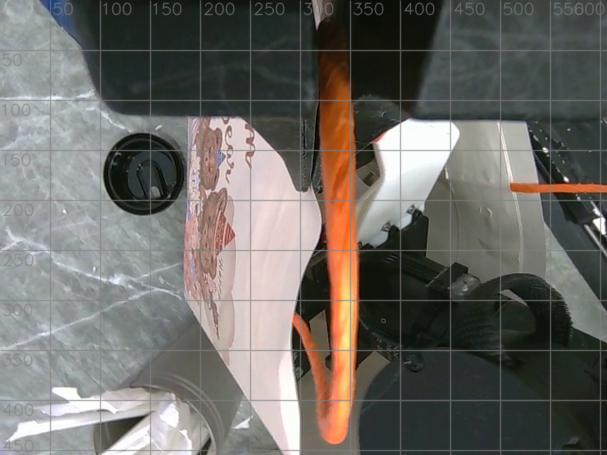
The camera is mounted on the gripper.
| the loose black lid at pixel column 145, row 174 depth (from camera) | 42.0 cm |
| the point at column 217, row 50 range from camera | 3.1 cm |
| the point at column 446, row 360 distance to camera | 9.0 cm |
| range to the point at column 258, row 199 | 17.3 cm |
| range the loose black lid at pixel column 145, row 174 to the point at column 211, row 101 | 42.3 cm |
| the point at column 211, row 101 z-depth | 3.3 cm |
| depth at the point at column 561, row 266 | 40.1 cm |
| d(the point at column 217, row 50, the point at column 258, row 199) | 14.3 cm |
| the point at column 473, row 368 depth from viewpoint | 8.5 cm |
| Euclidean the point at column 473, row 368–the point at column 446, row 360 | 0.6 cm |
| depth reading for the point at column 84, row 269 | 44.8 cm |
